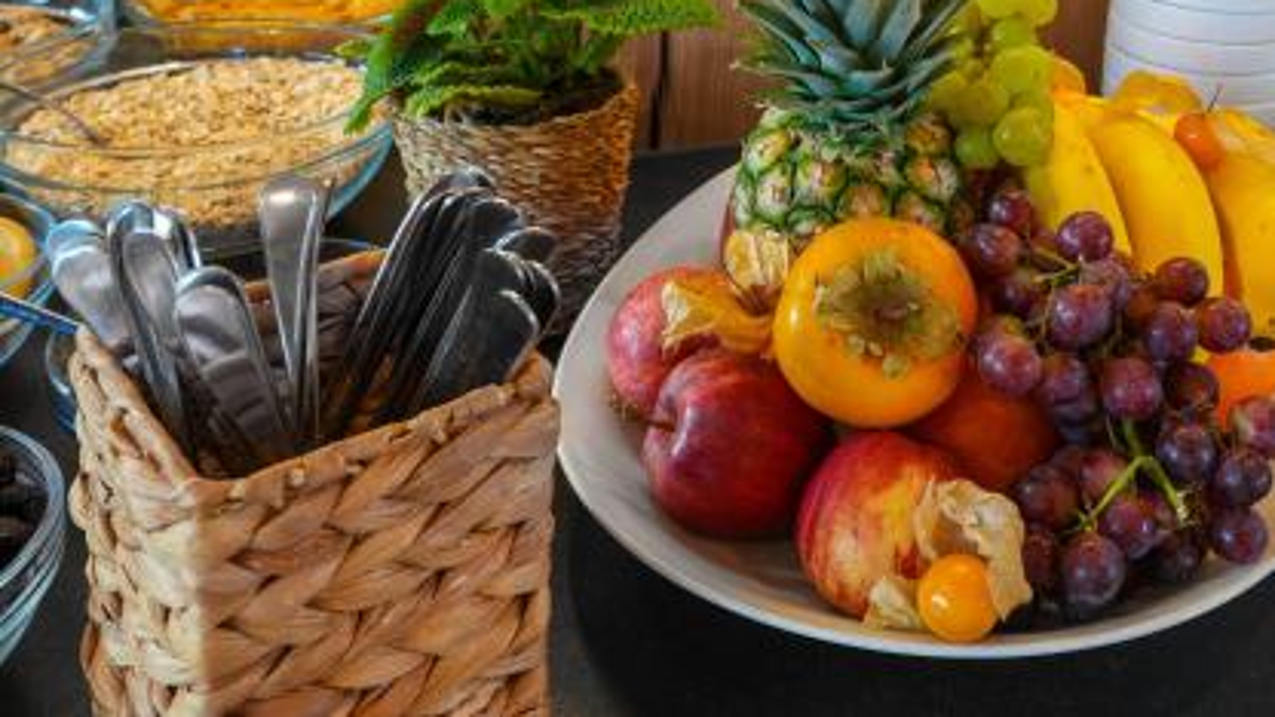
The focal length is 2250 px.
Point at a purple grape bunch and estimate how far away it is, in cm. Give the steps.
Location: (1120, 409)
Edges: (1016, 185), (1184, 580)
Apparent size = sqrt((1184 - 1016)**2 + (580 - 185)**2) = 429 px
Real size ~ 18.9 cm
Distance from the camera = focal length * real size / apparent size = 2250 * 18.9 / 429 = 99.1 cm
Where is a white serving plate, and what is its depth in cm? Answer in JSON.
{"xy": [776, 562], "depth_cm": 102.0}
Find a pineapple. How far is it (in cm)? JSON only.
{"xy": [850, 22], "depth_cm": 110.4}
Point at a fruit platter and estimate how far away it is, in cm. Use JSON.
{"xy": [960, 307], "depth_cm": 102.7}
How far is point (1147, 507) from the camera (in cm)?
96.1
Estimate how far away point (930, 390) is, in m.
1.01
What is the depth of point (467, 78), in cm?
113.9
